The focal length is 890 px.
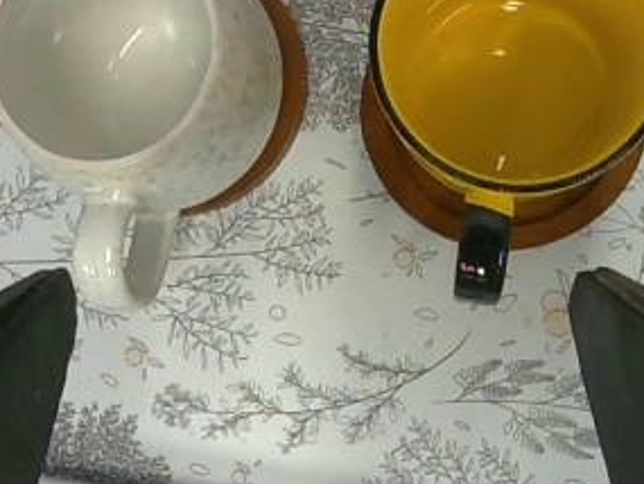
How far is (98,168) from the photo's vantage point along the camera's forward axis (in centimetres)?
26.7

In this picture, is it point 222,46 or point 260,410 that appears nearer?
point 222,46

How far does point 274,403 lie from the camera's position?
1.169 ft

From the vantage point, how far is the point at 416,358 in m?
0.35

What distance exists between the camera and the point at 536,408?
34.3 centimetres

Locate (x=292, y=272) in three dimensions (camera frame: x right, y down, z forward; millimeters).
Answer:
(-12, 12, 356)

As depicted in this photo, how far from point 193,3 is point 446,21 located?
97mm

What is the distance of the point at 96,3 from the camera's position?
1.036ft

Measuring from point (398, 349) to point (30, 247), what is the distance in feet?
0.52

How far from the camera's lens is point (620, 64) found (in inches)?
11.94

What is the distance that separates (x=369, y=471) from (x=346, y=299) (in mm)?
67

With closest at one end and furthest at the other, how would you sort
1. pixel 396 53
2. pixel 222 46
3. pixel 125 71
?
pixel 222 46 → pixel 396 53 → pixel 125 71

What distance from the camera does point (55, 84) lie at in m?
0.31

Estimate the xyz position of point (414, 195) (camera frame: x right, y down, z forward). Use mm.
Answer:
(36, -18, 340)

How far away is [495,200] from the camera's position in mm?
260

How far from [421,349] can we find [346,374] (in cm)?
3.1

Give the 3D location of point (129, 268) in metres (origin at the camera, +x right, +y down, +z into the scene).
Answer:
(-0.062, 0.008, 0.286)

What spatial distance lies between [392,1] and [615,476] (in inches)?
6.76

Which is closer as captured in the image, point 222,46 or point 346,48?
point 222,46

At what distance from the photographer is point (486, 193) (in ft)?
0.85

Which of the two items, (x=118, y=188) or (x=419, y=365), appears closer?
(x=118, y=188)

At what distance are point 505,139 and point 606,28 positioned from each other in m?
0.06

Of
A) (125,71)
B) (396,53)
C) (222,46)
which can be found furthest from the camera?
(125,71)
